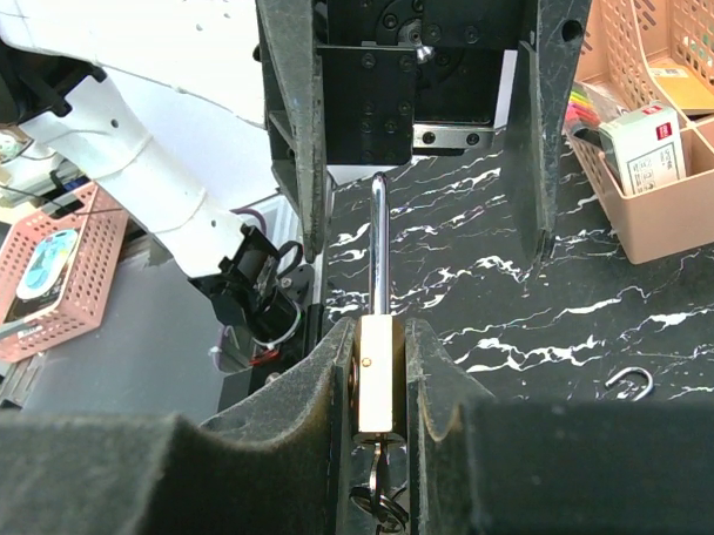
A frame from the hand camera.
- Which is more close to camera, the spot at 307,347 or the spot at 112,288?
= spot at 307,347
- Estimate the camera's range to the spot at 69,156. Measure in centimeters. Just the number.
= 44
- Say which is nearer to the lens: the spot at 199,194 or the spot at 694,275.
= spot at 694,275
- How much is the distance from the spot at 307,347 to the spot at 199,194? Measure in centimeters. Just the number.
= 21
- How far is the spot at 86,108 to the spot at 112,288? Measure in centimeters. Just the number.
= 56
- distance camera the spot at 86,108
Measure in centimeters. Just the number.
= 42
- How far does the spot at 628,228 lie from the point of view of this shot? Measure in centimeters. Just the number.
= 43
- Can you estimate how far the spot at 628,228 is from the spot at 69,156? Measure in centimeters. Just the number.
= 48
